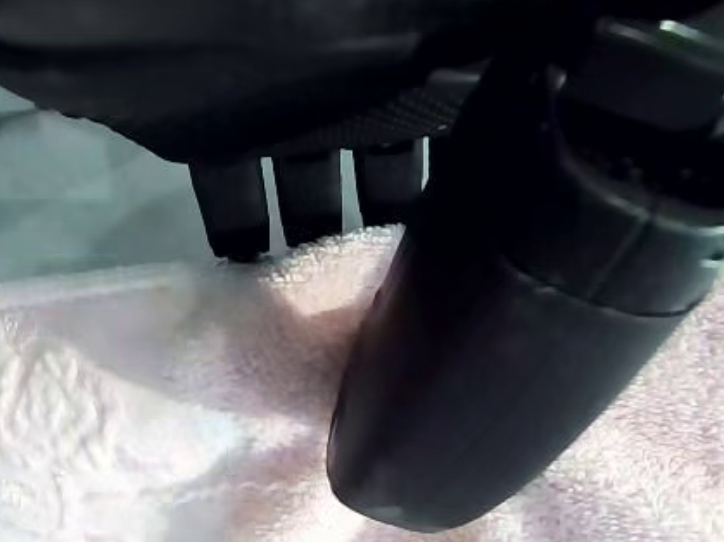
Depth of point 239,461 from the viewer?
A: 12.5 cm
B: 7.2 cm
A: 12.5 cm

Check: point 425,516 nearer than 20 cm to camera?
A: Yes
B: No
A: Yes

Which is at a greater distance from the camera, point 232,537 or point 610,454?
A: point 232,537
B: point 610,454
A: point 232,537

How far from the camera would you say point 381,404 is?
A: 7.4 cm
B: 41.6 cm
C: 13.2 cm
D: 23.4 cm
A: 7.4 cm

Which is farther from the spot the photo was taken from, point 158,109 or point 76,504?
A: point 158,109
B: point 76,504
B: point 76,504

